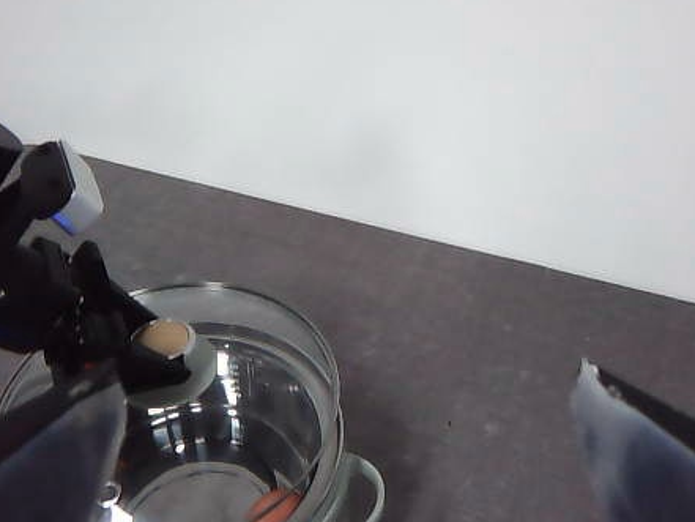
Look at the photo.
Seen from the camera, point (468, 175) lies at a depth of eight hundred seventy-six millimetres.
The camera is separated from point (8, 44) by one thousand twenty-seven millimetres.
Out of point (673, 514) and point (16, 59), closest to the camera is point (673, 514).
